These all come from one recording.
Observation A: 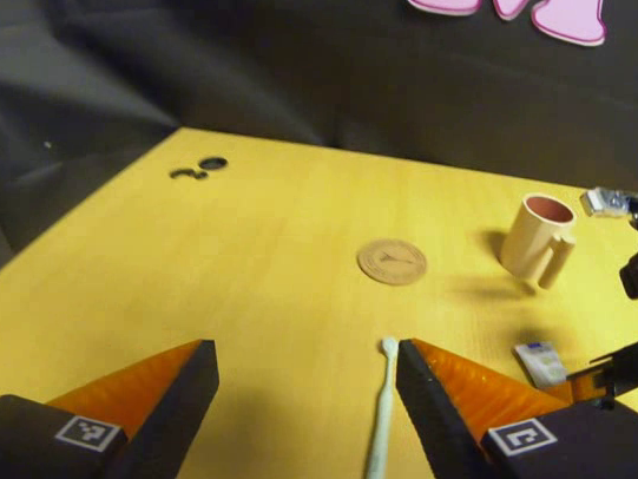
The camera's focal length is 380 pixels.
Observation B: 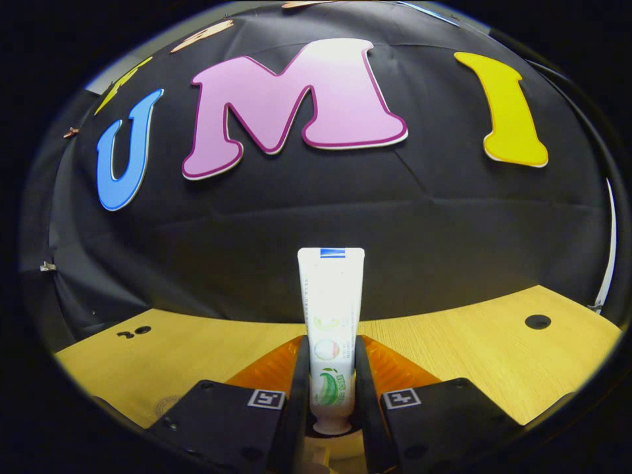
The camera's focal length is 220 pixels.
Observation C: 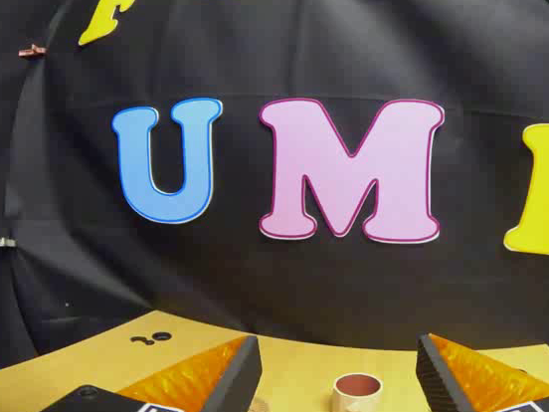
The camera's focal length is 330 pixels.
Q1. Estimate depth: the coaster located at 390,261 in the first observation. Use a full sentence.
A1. The depth at the coaster located at 390,261 in the first observation is 0.464 m.

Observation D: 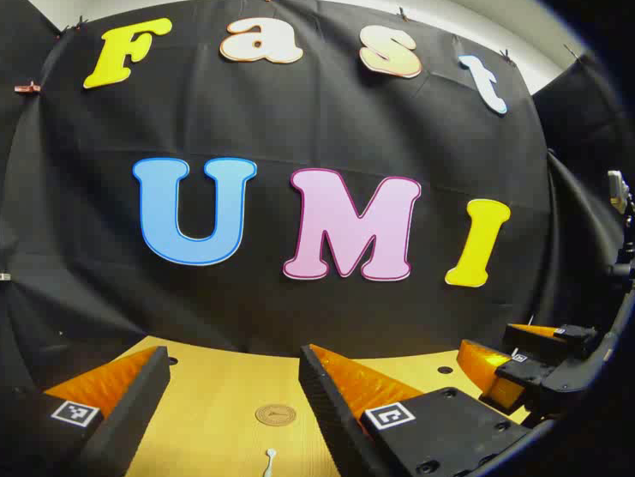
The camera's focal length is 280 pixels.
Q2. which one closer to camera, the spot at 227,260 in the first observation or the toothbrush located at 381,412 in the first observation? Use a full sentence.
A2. Between the spot at 227,260 in the first observation and the toothbrush located at 381,412 in the first observation, the one more in the foreground is the toothbrush located at 381,412 in the first observation.

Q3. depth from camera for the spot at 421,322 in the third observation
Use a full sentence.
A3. The camera sees the spot at 421,322 in the third observation at a depth of 0.600 m.

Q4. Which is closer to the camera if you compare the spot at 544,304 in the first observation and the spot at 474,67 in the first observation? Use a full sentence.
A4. When the spot at 544,304 in the first observation and the spot at 474,67 in the first observation are compared by distance to the camera, the closer is the spot at 544,304 in the first observation.

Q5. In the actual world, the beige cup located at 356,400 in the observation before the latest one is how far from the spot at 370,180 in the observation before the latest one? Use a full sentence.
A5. The vector from the beige cup located at 356,400 in the observation before the latest one to the spot at 370,180 in the observation before the latest one has a length of 0.425 m.

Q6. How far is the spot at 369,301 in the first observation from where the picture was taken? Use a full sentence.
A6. The estimated depth of the spot at 369,301 in the first observation from the camera is 0.408 m.

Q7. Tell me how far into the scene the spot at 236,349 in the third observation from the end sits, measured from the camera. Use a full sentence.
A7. The spot at 236,349 in the third observation from the end sits 0.301 m from the camera.

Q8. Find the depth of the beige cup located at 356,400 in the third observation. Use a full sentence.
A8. The camera sees the beige cup located at 356,400 in the third observation at a depth of 0.368 m.

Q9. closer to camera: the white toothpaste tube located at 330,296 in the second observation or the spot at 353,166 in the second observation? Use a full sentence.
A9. Between the white toothpaste tube located at 330,296 in the second observation and the spot at 353,166 in the second observation, the one that comes first in depth is the white toothpaste tube located at 330,296 in the second observation.

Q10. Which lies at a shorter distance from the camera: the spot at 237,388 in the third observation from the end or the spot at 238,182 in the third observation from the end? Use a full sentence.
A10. In the comparison between the spot at 237,388 in the third observation from the end and the spot at 238,182 in the third observation from the end, the closer to the camera is the spot at 237,388 in the third observation from the end.

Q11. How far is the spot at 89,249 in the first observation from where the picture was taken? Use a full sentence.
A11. The spot at 89,249 in the first observation has a depth from the camera of 0.407 m.

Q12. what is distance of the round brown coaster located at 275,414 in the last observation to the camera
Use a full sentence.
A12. From the lens, the round brown coaster located at 275,414 in the last observation is about 0.490 m away.

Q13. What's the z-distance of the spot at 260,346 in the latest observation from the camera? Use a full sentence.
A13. The spot at 260,346 in the latest observation has a depth from the camera of 0.746 m.

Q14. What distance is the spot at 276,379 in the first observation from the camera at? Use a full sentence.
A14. The estimated depth of the spot at 276,379 in the first observation from the camera is 0.315 m.

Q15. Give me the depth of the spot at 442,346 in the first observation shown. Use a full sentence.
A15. From the lens, the spot at 442,346 in the first observation shown is about 0.359 m away.

